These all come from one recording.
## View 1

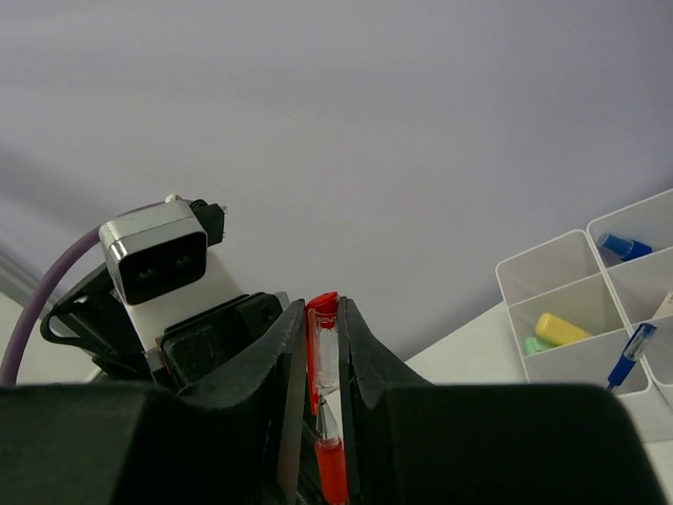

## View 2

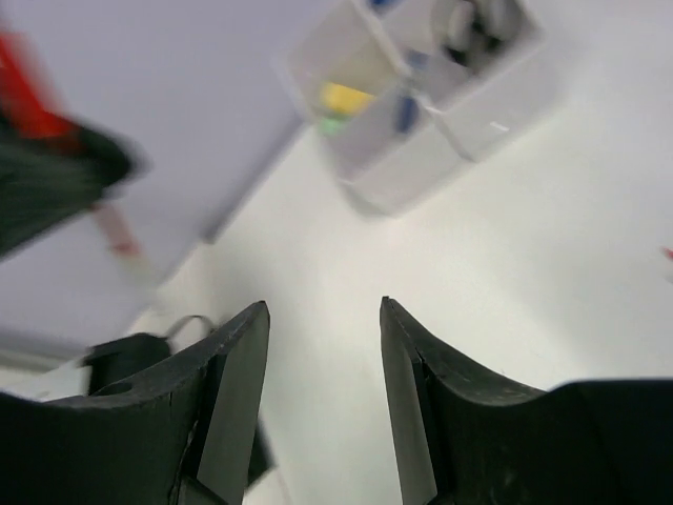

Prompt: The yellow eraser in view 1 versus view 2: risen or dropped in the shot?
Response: dropped

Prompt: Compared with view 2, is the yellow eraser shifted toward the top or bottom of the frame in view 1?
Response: bottom

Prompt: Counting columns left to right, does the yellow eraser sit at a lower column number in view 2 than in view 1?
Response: yes

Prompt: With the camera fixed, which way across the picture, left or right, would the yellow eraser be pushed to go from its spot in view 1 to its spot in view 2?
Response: left

